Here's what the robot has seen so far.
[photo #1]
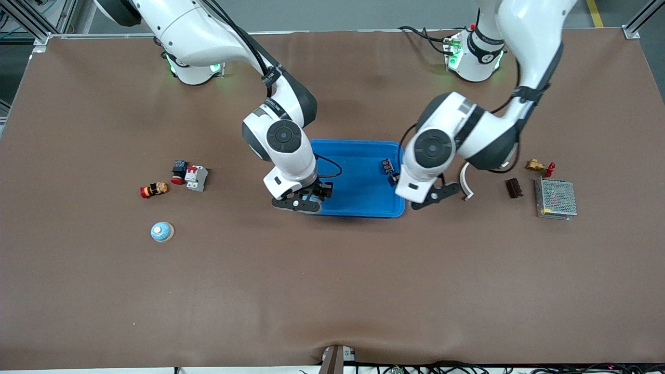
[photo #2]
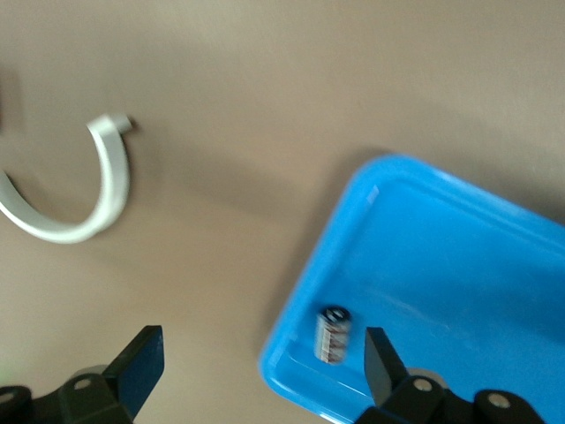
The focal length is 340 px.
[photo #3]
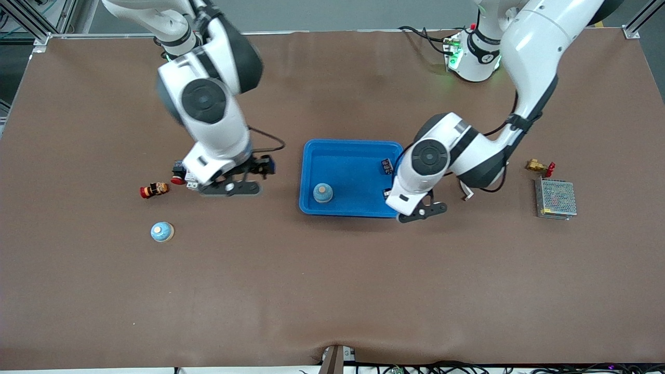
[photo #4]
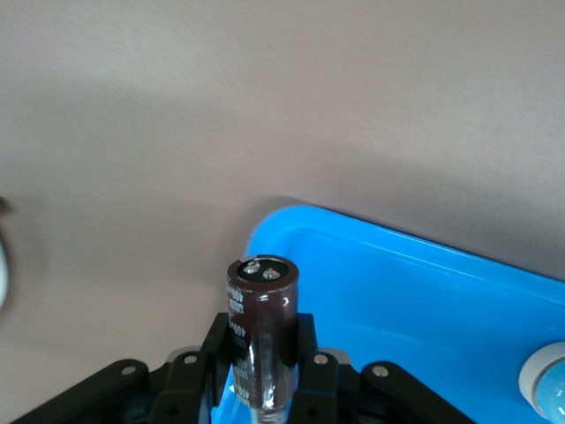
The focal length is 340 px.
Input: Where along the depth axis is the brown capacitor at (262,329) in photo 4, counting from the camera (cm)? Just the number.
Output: 13.5
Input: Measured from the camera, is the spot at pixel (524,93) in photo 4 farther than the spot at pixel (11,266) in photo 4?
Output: No.
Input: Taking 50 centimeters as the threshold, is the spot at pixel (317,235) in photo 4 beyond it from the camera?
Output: No.
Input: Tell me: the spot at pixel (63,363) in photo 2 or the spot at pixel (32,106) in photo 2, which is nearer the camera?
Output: spot at pixel (32,106) in photo 2
